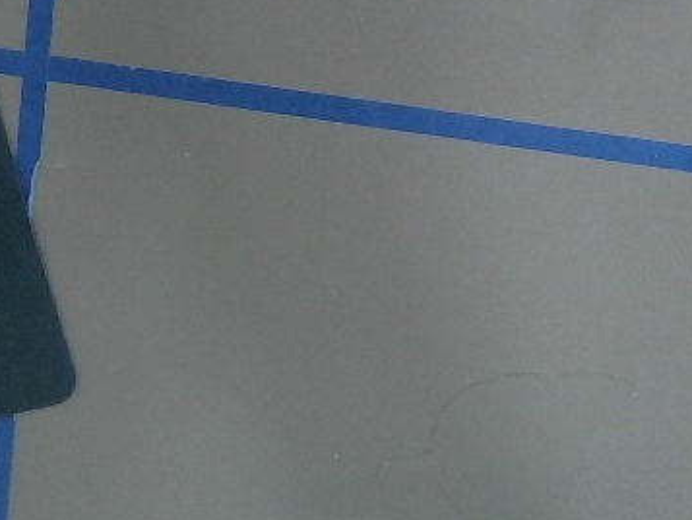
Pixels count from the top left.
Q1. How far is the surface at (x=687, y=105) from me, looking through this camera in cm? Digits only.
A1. 32.2

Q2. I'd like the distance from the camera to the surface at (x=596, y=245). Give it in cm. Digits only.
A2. 33.8

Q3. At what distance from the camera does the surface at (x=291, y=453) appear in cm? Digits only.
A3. 37.1

